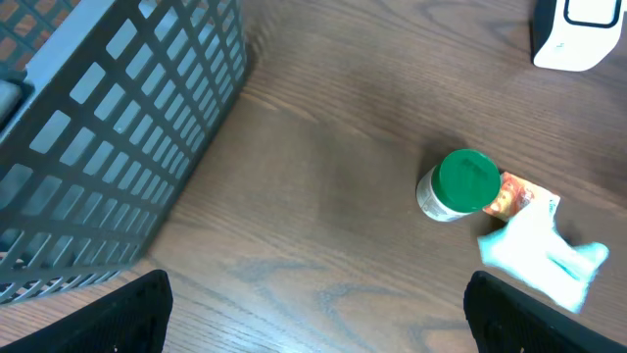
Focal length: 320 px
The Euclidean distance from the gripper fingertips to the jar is 27.9 centimeters.
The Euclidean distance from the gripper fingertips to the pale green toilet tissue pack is 36.2 centimeters.
